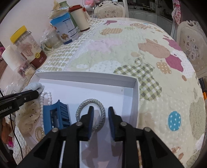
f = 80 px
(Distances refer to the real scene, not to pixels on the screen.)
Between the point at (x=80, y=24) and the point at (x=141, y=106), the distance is 20.2 inches.
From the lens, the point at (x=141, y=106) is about 5.0 inches away.
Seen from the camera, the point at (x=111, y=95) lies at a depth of 6.0 inches.
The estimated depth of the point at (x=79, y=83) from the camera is 7.2 inches.
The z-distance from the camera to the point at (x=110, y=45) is 9.5 inches.
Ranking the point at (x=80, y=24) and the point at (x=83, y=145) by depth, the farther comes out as the point at (x=80, y=24).
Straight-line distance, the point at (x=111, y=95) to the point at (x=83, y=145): 4.3 inches.
